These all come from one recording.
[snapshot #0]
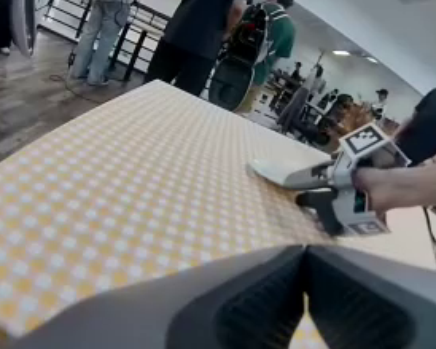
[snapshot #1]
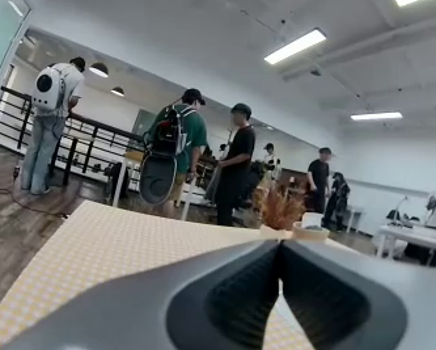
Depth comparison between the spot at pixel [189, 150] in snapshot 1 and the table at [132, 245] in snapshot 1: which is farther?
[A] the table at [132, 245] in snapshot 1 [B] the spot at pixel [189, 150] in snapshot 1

[B]

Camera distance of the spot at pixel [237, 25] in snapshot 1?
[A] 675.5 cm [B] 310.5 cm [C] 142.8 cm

[B]

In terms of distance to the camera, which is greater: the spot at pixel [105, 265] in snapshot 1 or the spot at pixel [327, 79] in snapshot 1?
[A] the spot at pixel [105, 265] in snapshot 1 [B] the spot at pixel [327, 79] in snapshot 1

[B]

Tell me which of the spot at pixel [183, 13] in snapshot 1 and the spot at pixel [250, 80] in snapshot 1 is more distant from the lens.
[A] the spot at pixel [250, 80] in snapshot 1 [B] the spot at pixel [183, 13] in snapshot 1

[A]

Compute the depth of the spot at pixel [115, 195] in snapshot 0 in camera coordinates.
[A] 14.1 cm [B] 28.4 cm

[B]

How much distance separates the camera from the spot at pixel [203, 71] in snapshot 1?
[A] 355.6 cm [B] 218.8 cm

[A]

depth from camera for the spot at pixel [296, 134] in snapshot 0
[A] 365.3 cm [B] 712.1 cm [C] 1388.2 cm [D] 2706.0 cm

[A]

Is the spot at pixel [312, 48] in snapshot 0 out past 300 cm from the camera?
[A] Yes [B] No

[A]

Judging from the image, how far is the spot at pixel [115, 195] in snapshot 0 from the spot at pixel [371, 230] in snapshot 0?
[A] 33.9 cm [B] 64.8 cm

[A]

